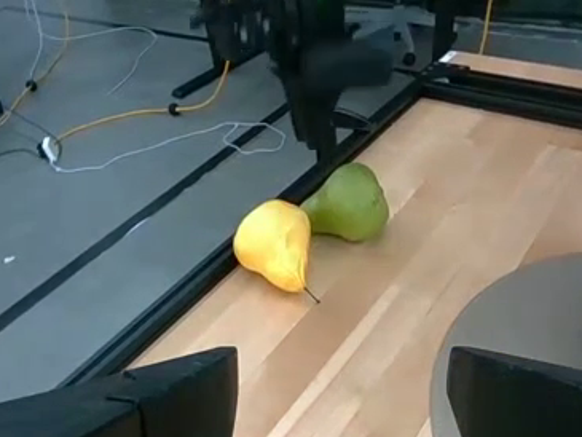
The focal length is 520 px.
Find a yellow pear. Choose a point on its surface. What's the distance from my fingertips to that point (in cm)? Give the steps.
Where the fingertips would meet: pixel (345, 380), depth ≈ 11.0 cm
Yellow pear: pixel (271, 235), depth ≈ 51.0 cm
Forward = object depth − fingertip depth = 51.0 − 11.0 = 40.0 cm
Right of the fingertips ≈ -3.5 cm
Down from the fingertips ≈ -7.3 cm
Total distance = √(forward² + right² + down²) = √(40.0² + (-3.5)² + (-7.3)²) = 40.8 cm
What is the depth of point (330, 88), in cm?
41.3
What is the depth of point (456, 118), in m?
0.840
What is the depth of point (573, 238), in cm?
58.8
